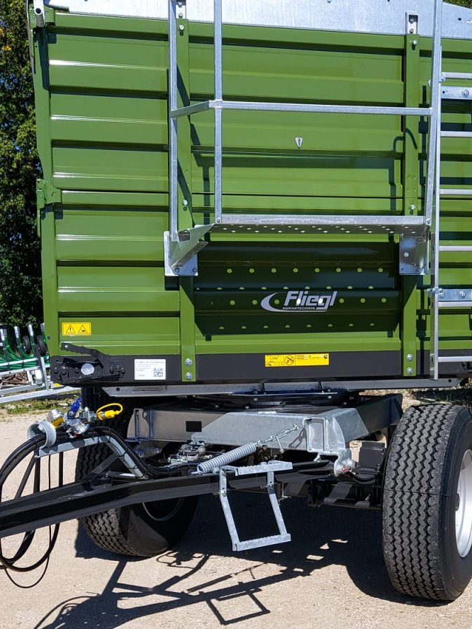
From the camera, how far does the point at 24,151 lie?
1709cm

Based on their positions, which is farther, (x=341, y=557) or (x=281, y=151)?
(x=341, y=557)

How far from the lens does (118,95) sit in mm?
4491

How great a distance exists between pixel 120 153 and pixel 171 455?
1.70 meters

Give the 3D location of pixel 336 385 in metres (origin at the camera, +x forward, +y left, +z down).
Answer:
(4.78, -0.57, 0.40)

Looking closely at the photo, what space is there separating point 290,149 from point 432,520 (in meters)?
2.08

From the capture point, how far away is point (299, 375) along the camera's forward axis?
15.5 ft

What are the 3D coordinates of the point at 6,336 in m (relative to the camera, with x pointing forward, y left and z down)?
(17.97, 4.78, 0.47)

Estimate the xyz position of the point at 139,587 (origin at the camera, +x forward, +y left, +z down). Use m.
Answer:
(5.00, 0.58, 1.64)

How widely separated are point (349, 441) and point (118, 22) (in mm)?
2489

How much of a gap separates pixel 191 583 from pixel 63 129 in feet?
8.85

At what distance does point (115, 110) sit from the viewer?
14.7ft

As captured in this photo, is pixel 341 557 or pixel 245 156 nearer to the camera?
pixel 245 156

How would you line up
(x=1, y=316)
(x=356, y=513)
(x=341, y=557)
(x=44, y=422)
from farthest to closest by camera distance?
1. (x=1, y=316)
2. (x=356, y=513)
3. (x=341, y=557)
4. (x=44, y=422)

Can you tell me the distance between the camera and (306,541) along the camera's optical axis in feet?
19.3

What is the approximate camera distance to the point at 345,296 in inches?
185

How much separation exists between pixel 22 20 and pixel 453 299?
15437mm

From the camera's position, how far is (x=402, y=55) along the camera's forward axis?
4738 millimetres

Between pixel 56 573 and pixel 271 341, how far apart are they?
2.11 m

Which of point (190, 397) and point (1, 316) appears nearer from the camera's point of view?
point (190, 397)

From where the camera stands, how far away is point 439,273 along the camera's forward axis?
15.8 feet

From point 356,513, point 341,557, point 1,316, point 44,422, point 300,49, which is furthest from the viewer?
point 1,316

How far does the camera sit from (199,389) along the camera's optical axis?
4.64m
